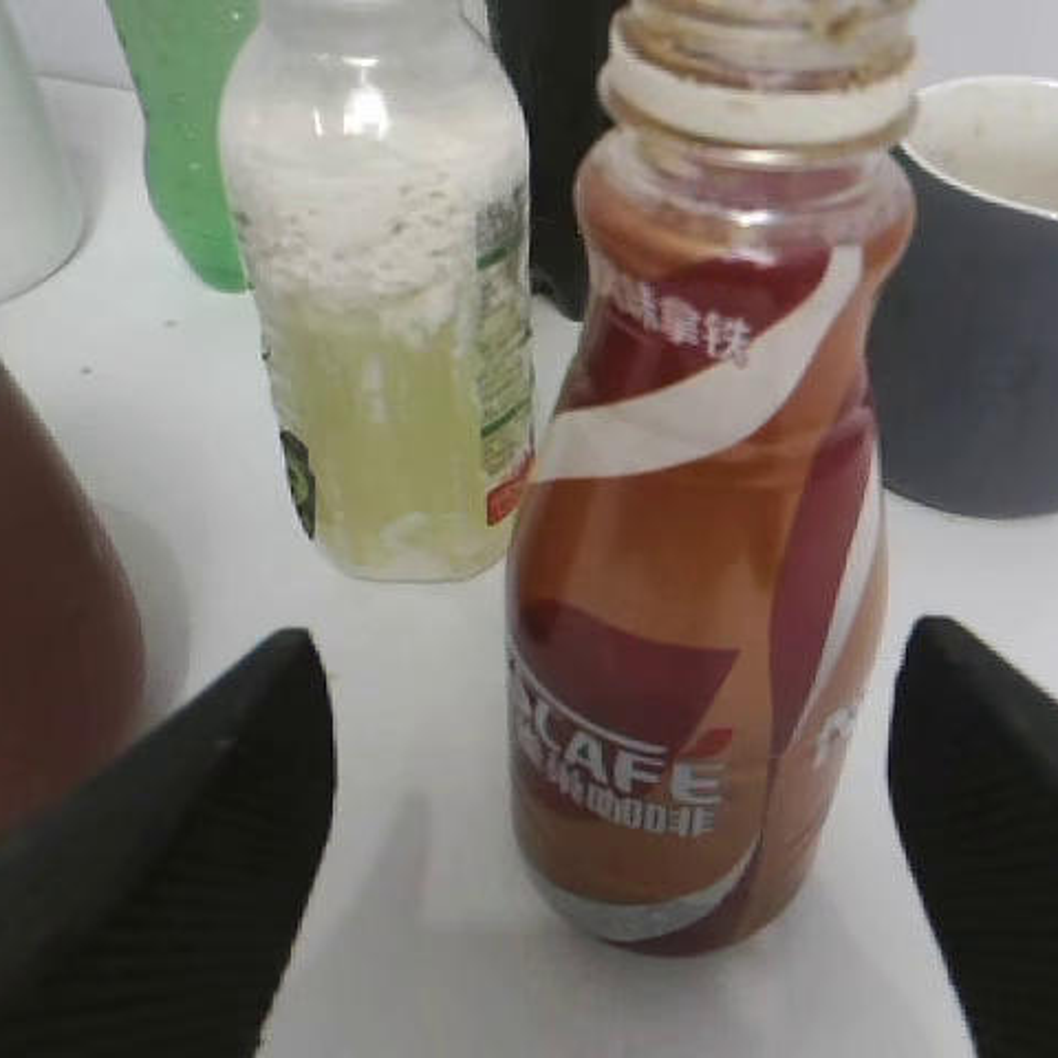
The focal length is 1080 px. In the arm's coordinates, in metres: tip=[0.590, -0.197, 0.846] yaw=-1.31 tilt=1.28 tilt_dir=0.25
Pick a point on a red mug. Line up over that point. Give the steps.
Red mug: at (31, 627)
Spot straight below the gripper: (590, 1040)
Gap right in the picture ≈ -0.090 m
Gap up in the picture ≈ 0.040 m
Picture right, in the arm's axes = (cos(yaw), sin(yaw)) = (cos(-1.31), sin(-1.31)) = (0.258, -0.966)
Picture up, in the arm's axes = (-sin(yaw), cos(yaw)) = (0.966, 0.258)
Move = gap right × picture right + gap up × picture up = -0.090 × (0.258, -0.966) + 0.040 × (0.966, 0.258) = (0.015, 0.097) m
Target = tip + move = (0.590, -0.197) + (0.015, 0.097) = (0.605, -0.100) m
Distance to move = √(0.015² + 0.097²) = 0.098 m
Lined up before moving (within 0.02 m)? 0.098 ≥ 0.02, so no
